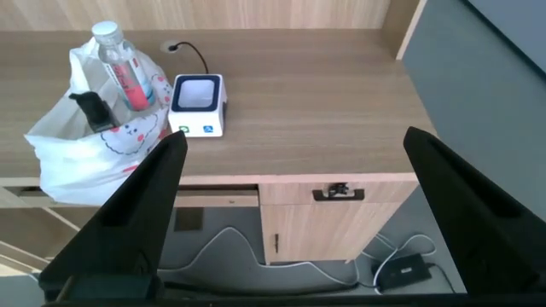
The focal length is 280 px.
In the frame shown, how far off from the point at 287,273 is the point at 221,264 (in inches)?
10.36

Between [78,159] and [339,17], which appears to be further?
[339,17]

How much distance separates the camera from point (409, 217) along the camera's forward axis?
4.002ft

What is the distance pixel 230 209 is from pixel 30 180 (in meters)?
0.821

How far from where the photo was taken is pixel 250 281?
1.053 metres

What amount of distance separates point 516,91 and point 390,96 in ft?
5.920

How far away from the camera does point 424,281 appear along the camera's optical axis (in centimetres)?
104.4

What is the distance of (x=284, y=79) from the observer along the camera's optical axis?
0.649 m

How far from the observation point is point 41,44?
727 millimetres

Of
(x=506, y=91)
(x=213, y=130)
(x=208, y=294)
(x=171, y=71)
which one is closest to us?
(x=213, y=130)

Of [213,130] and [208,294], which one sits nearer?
[213,130]

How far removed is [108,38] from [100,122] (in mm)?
128

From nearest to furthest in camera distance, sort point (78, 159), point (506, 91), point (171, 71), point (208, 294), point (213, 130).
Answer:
point (78, 159), point (213, 130), point (171, 71), point (208, 294), point (506, 91)

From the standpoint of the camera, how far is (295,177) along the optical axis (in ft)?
1.627

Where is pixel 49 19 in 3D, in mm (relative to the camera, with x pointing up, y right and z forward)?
(365, -601, 748)

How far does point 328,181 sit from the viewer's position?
506 millimetres

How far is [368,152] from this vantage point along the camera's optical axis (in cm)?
52.4

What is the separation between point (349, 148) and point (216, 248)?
81.5 cm

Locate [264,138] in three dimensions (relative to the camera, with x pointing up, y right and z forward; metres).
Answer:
(0.028, -0.012, 0.539)

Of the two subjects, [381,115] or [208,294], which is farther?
[208,294]

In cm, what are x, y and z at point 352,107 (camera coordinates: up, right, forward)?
(10.0, 17.6, 59.9)

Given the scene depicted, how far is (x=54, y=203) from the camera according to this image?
0.585 metres

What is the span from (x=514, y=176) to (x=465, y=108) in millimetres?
491
